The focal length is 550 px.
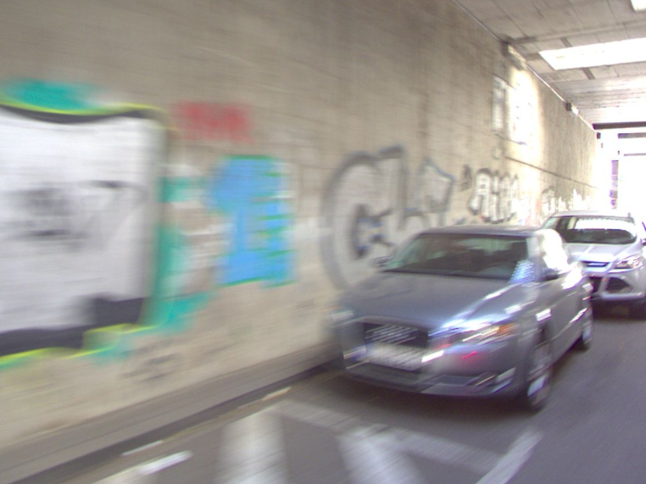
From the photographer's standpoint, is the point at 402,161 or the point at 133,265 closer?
the point at 133,265

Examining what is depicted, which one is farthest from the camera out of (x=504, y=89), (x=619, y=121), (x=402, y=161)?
(x=619, y=121)

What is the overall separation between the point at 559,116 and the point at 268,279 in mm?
14600

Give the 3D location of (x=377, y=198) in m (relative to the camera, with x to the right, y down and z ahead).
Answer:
(0.69, -0.55, 7.30)

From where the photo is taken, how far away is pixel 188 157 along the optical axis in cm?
435

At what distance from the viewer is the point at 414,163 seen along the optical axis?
8221 mm

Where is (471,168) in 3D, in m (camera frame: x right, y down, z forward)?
(2.62, -1.30, 10.34)

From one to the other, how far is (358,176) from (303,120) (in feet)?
4.39

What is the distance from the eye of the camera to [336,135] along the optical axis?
636 centimetres

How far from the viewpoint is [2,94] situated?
2986 mm

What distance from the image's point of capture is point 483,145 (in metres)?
11.0

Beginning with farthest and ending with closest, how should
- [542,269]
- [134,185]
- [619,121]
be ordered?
[619,121]
[542,269]
[134,185]

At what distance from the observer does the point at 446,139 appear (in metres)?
9.32

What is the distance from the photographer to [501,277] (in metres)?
5.07

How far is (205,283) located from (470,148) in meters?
7.08

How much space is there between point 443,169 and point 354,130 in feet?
9.71

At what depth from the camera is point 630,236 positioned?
9.58m

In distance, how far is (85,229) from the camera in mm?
3546

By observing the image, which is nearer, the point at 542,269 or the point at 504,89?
the point at 542,269

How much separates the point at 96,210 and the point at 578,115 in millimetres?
19948

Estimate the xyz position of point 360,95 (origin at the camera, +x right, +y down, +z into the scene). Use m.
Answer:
(0.45, -1.74, 6.79)

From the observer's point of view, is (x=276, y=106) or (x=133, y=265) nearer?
(x=133, y=265)

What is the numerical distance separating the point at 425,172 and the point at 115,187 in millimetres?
5818
